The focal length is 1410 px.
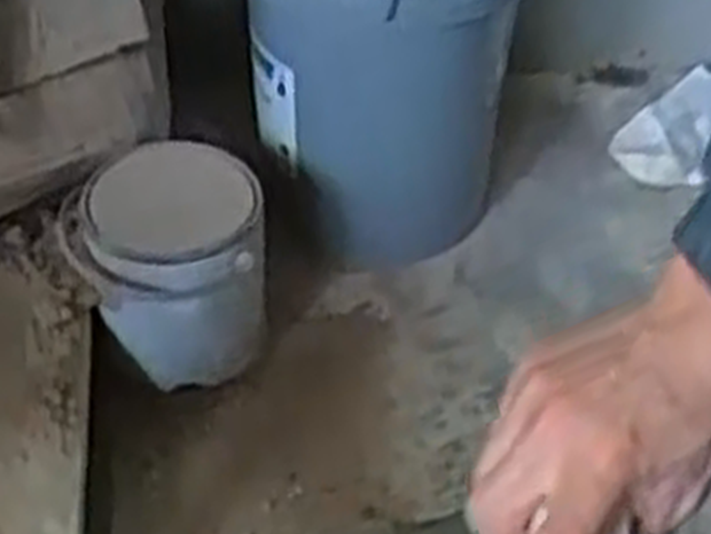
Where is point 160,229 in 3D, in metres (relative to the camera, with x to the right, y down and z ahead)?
(-0.191, -0.037, 1.384)

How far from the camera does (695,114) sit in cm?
192.7

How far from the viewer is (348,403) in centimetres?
145.6

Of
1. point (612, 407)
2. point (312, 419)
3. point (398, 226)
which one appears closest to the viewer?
point (612, 407)

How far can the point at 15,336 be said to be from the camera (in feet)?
4.449

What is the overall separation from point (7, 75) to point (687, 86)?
103.7 centimetres

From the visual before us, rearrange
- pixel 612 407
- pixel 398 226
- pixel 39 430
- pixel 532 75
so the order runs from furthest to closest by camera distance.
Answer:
pixel 532 75 > pixel 398 226 > pixel 39 430 > pixel 612 407

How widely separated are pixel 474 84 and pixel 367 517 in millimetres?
496

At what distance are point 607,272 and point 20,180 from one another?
2.225 ft

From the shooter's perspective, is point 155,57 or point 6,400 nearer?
point 6,400

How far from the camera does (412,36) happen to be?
1434mm

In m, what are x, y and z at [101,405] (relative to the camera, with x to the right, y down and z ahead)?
(-0.243, 0.132, 1.357)

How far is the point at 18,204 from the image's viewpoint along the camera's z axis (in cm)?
140.7

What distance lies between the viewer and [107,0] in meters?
1.421

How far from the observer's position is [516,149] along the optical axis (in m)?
1.877

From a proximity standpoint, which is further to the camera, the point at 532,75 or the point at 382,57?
the point at 532,75

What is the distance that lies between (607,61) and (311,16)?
726mm

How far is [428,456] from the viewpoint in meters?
1.401

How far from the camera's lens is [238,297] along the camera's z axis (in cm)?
144.4

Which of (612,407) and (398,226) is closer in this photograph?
(612,407)

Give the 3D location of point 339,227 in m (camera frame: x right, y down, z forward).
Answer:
(-0.018, -0.044, 1.597)

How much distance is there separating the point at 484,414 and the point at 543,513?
908 mm

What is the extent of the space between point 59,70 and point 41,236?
0.173 metres
